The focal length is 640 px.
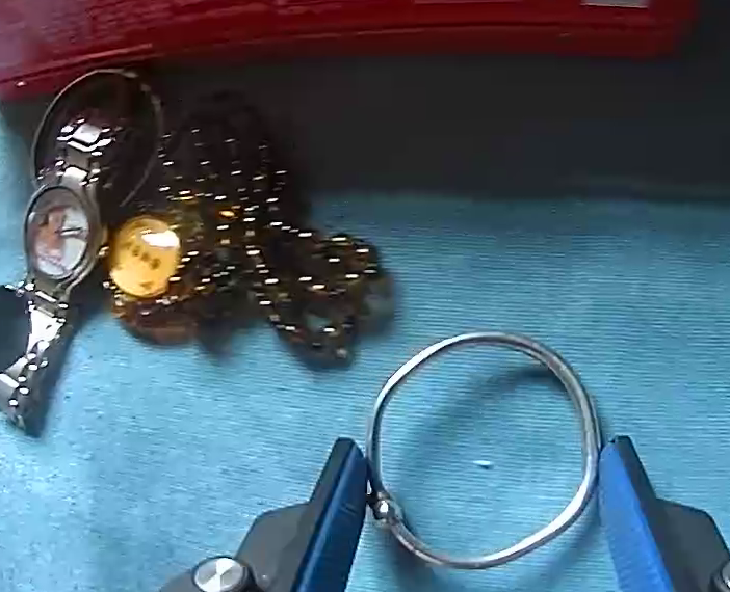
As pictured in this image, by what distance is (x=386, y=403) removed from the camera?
13.6cm

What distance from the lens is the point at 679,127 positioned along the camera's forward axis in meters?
0.13

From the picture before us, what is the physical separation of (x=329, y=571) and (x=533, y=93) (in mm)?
118

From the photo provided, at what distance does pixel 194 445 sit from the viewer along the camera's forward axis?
0.479ft

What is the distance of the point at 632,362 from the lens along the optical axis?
4.86 inches

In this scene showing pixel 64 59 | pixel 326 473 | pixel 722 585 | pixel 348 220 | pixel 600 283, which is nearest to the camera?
pixel 722 585

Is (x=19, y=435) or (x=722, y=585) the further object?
(x=19, y=435)

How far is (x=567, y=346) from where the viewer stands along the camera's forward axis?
0.13 m

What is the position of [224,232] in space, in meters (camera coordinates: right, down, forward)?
(-0.033, -0.015, 0.146)

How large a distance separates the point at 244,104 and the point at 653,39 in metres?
0.10

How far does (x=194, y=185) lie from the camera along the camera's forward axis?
0.15 m

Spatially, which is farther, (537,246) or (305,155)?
(305,155)

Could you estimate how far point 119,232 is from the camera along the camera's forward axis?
164 mm

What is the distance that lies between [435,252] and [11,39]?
0.15 meters

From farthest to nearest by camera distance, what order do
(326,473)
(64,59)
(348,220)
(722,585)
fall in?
(64,59), (348,220), (326,473), (722,585)

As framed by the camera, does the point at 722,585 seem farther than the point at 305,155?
No

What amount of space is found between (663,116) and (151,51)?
5.60 inches

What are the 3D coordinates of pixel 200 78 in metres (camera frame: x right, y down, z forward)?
(-0.051, -0.064, 0.178)

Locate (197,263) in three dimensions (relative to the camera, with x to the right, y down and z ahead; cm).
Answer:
(-4.1, -0.8, 15.0)

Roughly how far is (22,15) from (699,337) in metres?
0.20

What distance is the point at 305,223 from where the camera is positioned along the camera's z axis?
0.15 metres

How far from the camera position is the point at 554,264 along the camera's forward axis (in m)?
0.13
